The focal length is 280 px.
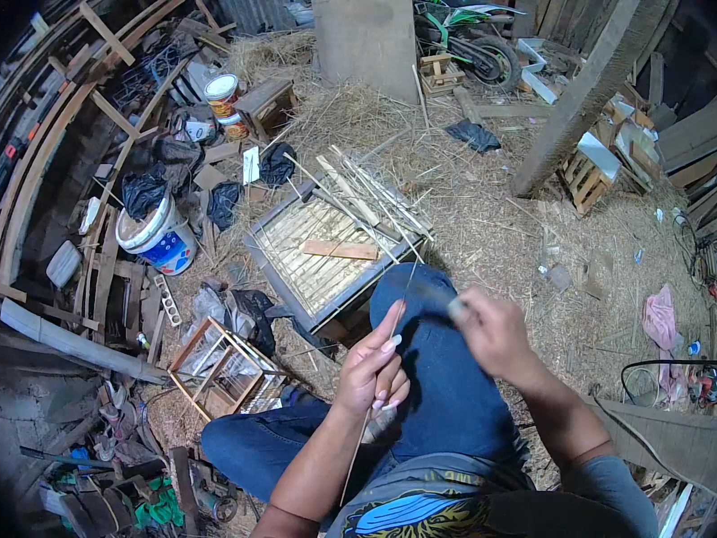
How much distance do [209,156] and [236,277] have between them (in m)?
0.781

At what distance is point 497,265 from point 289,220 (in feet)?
2.427

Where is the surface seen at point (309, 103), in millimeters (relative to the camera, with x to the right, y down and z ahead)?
(-254, -841, 1208)

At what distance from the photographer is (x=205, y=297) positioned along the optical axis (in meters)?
0.988

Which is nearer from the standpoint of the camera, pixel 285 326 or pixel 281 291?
pixel 281 291

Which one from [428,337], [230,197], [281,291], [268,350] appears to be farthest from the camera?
[230,197]

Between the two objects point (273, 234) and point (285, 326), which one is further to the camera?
point (285, 326)

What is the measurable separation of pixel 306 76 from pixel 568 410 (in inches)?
70.18

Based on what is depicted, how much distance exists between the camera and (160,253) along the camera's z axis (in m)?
0.929

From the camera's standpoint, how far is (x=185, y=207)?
3.547 ft

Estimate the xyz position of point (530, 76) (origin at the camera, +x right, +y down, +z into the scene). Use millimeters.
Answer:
(1060, -1230, 1166)

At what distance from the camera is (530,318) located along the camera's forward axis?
839 mm

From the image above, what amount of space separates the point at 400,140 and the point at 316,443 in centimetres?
120.8

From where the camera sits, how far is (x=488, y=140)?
3.462ft

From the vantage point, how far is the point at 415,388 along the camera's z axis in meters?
0.387

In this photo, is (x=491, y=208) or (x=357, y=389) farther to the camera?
(x=491, y=208)

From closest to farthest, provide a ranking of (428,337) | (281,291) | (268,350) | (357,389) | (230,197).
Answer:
(357,389)
(428,337)
(281,291)
(268,350)
(230,197)

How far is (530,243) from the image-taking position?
91.7cm

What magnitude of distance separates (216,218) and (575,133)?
1.416m

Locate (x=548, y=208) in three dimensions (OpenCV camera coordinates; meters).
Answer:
(0.781, -0.259, 0.927)

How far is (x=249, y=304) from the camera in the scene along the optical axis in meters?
0.995

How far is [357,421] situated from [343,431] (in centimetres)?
2.8

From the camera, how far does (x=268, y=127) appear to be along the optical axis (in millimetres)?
1244
